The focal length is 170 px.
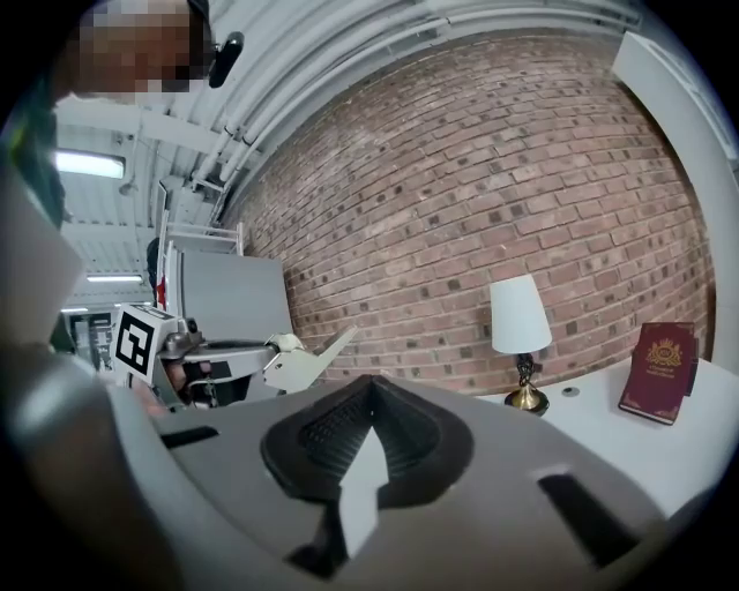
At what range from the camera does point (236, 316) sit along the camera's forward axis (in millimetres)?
627

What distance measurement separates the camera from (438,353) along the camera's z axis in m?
0.587

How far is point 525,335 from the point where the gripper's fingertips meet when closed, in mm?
420

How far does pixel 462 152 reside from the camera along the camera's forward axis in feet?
1.671

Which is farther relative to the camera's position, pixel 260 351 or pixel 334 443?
pixel 260 351

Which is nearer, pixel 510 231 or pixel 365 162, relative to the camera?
pixel 510 231

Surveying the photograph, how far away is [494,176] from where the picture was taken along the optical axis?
46.6 cm

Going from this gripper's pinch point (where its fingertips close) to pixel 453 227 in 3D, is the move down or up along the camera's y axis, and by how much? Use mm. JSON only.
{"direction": "up", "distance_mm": 267}

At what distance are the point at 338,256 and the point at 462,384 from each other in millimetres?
734

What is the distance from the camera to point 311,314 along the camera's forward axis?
0.895m

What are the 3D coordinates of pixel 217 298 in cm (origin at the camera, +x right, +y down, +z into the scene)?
(-62.9, 3.5, 57.4)

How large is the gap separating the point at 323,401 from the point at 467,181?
71.6 centimetres

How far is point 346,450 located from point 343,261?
2.463 feet

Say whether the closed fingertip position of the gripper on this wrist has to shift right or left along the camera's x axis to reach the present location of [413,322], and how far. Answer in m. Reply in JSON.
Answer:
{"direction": "right", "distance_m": 0.162}

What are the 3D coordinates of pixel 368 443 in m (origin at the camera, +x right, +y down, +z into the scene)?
(-0.009, 0.457, 0.417)

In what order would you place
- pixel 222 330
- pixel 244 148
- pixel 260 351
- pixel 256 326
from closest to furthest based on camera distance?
1. pixel 260 351
2. pixel 222 330
3. pixel 256 326
4. pixel 244 148

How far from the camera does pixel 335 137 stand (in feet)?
2.622

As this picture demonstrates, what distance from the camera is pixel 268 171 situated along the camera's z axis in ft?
3.771

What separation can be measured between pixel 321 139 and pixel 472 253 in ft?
3.559

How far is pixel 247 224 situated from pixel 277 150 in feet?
2.231

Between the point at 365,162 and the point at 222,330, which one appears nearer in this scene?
the point at 222,330

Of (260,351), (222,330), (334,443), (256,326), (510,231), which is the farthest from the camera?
(256,326)

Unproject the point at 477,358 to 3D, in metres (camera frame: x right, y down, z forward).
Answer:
(0.360, 0.235, 0.520)

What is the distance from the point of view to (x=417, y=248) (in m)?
0.615

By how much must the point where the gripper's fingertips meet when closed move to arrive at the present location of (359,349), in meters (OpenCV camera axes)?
(-0.048, 0.211, 0.643)

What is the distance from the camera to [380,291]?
69.3cm

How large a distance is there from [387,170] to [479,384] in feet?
3.005
